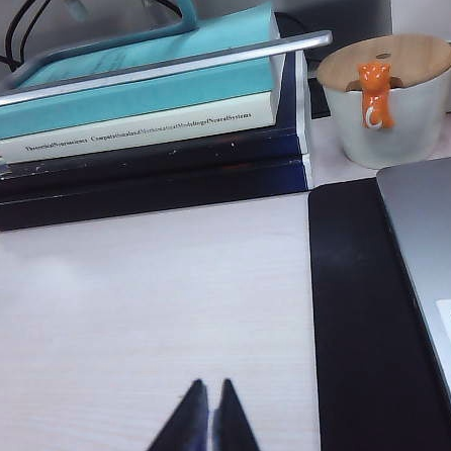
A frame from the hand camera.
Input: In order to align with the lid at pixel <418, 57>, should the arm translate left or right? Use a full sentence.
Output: Compared with the jaws, the lid at pixel <418, 57> is off to the right.
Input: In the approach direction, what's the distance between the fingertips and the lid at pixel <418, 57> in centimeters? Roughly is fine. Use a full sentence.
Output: Along the gripper's pointing direction, the lid at pixel <418, 57> lies ahead of the fingertips by 30 cm.
